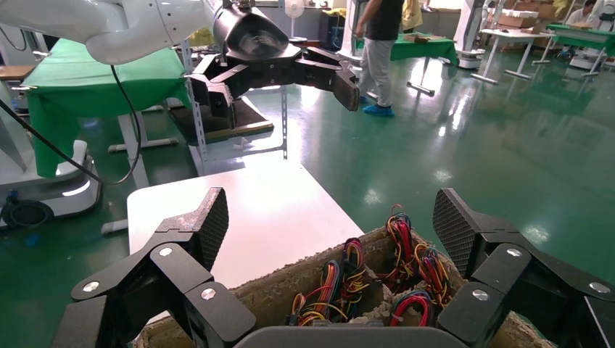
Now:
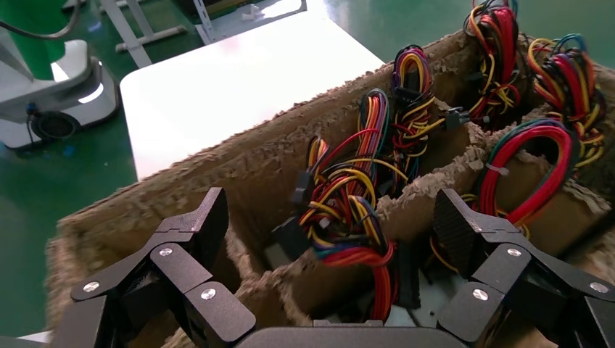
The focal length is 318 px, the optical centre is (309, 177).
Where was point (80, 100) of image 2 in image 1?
[63, 193]
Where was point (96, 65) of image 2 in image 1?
[88, 163]
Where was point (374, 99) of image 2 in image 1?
[331, 267]
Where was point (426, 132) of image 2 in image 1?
[360, 289]
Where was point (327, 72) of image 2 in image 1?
[300, 214]
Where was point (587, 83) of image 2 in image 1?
[439, 275]
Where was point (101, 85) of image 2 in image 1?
[88, 181]
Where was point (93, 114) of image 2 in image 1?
[70, 207]
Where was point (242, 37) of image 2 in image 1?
[235, 173]
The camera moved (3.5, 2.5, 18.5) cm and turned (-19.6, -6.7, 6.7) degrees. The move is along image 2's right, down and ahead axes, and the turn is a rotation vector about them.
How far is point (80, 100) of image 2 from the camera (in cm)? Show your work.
In image 1: (63, 193)
Lens distortion: small
Corrected for the turn = (63, 193) rotated by (19.6, 6.7, -6.7) degrees = (110, 111)
Disparity in x = 110 − 80 = 30 px
Pixels from centre = 110 − 309 = -199 px
Depth = (focal length × move right − pixels from centre × move ahead) ÷ disparity = (318 × 3.5 − (-199) × 18.5) ÷ 30 = (1113 − (-3681.5)) ÷ 30 = 4794.5 ÷ 30 = 159.8 cm
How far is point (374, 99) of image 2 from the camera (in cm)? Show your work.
In image 1: (331, 267)
Lens distortion: small
Corrected for the turn = (331, 267) rotated by (19.6, 6.7, -6.7) degrees = (372, 151)
Disparity in y = 151 − 99 = 52 px
Pixels from centre = 151 − 177 = -26 px
Depth = (focal length × move down − pixels from centre × move ahead) ÷ disparity = (318 × 2.5 − (-26) × 18.5) ÷ 52 = (795 − (-481)) ÷ 52 = 1276 ÷ 52 = 24.5 cm
